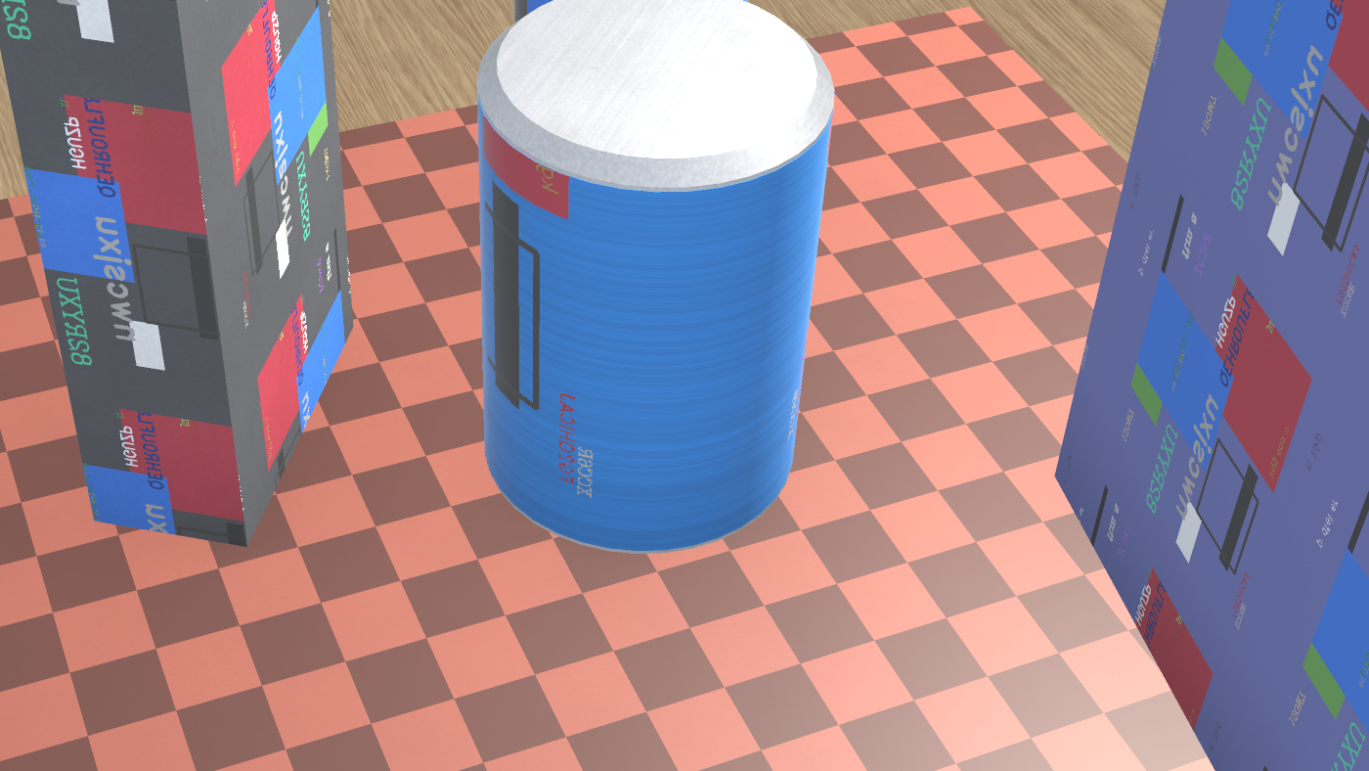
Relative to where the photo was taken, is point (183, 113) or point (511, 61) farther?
point (511, 61)

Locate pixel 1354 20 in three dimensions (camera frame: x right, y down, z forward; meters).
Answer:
(0.112, -0.061, 0.343)

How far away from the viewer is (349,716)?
16.95 inches

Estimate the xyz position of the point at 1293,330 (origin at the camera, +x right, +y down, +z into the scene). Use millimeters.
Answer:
(112, -10, 376)

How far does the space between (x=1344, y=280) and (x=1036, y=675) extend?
128 mm

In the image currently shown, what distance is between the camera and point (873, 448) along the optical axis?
0.501 m

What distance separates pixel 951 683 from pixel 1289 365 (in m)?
0.110

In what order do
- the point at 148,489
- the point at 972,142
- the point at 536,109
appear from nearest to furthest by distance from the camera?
the point at 536,109
the point at 148,489
the point at 972,142

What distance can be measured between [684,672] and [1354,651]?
143mm

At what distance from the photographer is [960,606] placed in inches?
18.23

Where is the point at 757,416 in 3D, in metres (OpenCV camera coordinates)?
(0.016, 0.007, 0.450)

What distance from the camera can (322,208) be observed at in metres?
0.481

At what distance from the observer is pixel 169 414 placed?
44.1cm

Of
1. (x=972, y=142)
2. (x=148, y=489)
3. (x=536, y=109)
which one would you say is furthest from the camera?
(x=972, y=142)

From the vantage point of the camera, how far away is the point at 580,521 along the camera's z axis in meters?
0.461

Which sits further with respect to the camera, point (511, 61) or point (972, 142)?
point (972, 142)

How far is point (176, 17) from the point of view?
1.224 feet

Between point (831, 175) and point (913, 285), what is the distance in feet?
0.172

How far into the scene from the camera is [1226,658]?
1.373 feet

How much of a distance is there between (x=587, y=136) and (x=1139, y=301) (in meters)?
0.125

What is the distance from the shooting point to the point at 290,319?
47.0 cm

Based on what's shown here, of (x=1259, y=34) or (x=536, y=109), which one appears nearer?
(x=1259, y=34)

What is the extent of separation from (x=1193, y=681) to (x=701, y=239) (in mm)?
142
